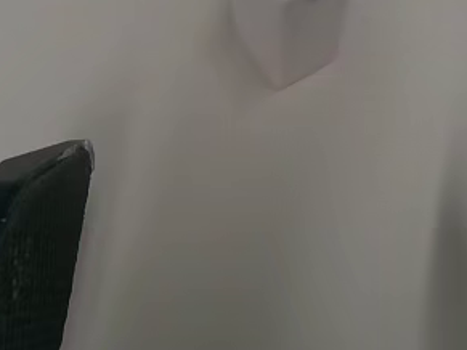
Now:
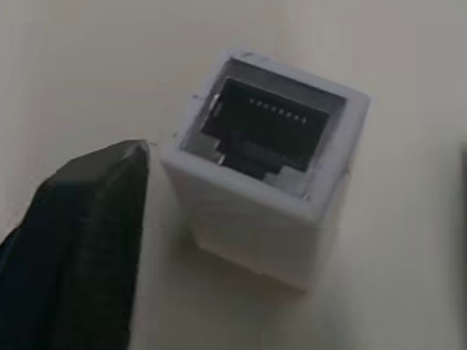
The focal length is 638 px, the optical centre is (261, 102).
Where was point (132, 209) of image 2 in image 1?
on the gripper
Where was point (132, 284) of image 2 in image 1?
on the gripper
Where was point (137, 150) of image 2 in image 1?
on the gripper
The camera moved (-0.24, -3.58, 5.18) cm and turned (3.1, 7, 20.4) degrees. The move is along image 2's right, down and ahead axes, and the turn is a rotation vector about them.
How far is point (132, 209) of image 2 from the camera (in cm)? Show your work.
Match in image 1: it moves with the camera, so can't triangulate
Estimated depth ~ 8.8 cm
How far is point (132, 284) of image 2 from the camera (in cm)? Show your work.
Match in image 1: it moves with the camera, so can't triangulate
Estimated depth ~ 8.8 cm
